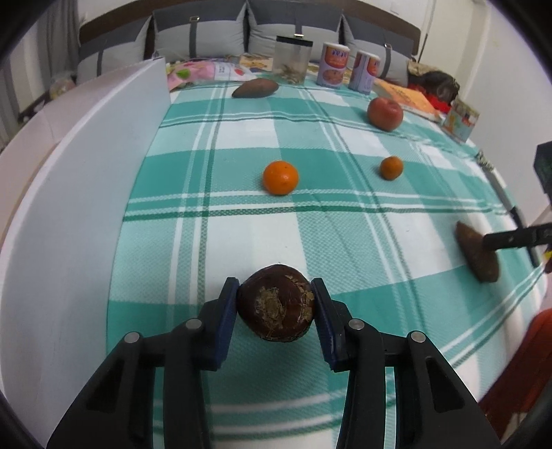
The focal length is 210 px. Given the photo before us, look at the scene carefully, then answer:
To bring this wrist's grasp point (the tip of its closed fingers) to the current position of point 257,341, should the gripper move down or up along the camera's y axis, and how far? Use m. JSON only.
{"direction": "down", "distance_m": 0.038}

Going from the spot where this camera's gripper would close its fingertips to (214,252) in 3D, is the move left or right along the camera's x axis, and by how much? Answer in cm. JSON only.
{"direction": "left", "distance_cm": 4.5}

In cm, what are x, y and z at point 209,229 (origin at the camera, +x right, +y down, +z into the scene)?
(-5.3, 0.0, 17.1)

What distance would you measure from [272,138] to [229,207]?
0.403ft

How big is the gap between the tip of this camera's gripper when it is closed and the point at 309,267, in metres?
0.040

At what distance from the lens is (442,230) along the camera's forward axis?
0.197 meters

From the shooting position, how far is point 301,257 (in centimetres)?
16.3

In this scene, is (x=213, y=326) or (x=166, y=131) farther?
(x=166, y=131)

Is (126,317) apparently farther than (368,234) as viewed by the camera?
No

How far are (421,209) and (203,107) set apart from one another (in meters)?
0.358

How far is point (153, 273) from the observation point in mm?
143

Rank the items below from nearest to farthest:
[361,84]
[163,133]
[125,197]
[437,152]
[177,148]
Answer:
[125,197], [177,148], [163,133], [437,152], [361,84]

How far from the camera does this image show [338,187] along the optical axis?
212 mm

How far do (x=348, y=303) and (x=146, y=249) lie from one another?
0.543 feet

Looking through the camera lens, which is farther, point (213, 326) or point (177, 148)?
point (177, 148)

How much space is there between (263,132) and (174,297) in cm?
22.4

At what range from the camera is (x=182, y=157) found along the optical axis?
22.2cm

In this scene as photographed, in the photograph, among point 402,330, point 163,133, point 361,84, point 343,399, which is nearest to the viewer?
point 343,399

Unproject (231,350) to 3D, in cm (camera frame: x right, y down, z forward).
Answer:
(-2.7, 7.9, 12.0)

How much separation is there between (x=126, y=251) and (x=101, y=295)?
0.149ft

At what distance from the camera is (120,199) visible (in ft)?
0.536

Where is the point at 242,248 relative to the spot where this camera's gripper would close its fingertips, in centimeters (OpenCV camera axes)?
(-2.4, -1.9, 3.3)

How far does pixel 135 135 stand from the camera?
0.186 meters

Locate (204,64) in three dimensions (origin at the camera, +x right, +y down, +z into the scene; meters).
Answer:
(-0.157, -0.371, 0.358)

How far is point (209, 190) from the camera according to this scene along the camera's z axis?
7.71 inches

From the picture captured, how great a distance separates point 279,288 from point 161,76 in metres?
0.353

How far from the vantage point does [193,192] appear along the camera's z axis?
0.192m
